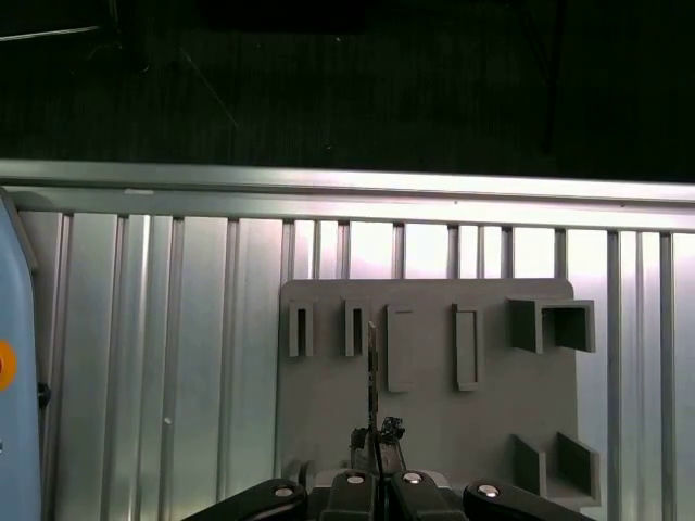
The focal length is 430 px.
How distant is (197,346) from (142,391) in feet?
0.16

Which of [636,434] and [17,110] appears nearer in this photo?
[636,434]

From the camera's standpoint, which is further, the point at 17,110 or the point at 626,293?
the point at 17,110

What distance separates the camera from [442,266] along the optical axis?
1.014 ft

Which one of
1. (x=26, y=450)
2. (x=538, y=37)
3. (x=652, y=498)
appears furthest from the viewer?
(x=538, y=37)

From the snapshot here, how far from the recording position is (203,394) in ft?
0.98

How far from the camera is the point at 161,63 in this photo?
1.14 metres

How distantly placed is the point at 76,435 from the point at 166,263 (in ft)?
0.44

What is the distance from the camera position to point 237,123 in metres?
1.13

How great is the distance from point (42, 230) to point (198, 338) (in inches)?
5.28

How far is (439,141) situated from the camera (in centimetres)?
114.1

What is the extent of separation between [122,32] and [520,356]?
129.7 centimetres

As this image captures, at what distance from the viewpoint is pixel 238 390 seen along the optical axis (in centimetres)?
30.0

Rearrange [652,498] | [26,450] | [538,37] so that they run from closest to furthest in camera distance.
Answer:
[26,450]
[652,498]
[538,37]

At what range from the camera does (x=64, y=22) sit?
1140 mm

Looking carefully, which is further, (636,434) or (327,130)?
(327,130)

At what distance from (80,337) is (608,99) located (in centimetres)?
134.8

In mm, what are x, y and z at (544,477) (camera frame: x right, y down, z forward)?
(121, 130, 262)

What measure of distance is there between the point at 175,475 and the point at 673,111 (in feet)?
4.77

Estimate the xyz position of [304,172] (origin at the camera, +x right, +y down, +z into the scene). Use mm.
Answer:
(-31, -67, 310)

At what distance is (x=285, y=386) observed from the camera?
0.974ft

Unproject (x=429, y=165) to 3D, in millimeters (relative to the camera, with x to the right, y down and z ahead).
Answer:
(216, -263, 1135)

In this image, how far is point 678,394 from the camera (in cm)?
30.7
